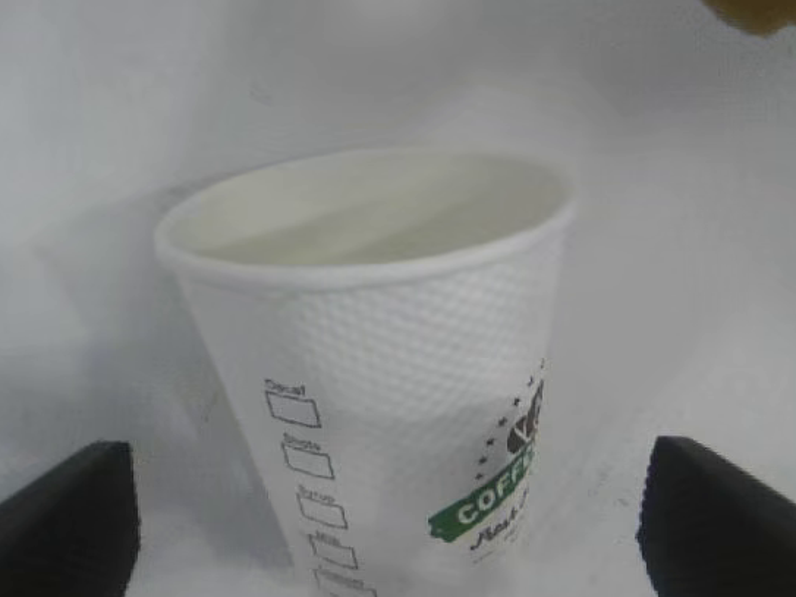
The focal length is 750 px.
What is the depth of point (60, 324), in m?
0.225
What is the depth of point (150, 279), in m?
0.217
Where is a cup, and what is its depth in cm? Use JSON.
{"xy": [376, 424], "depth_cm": 14.4}
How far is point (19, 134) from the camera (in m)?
0.201
